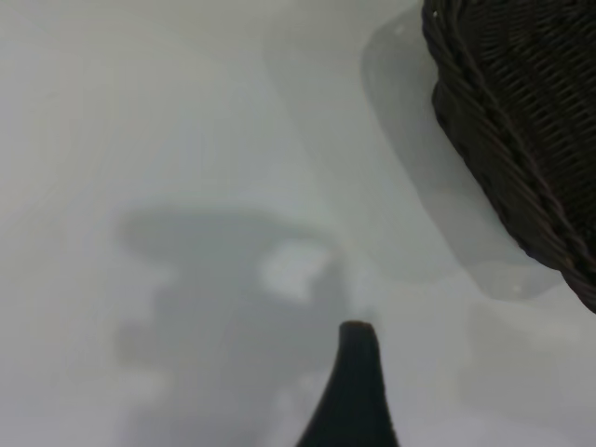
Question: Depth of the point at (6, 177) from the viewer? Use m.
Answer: About 0.347 meters from the camera.

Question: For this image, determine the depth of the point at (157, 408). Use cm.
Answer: Roughly 34.8 centimeters.

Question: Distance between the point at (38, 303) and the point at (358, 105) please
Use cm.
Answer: Looks like 23.3 centimeters.

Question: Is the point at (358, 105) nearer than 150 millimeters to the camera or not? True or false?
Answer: false

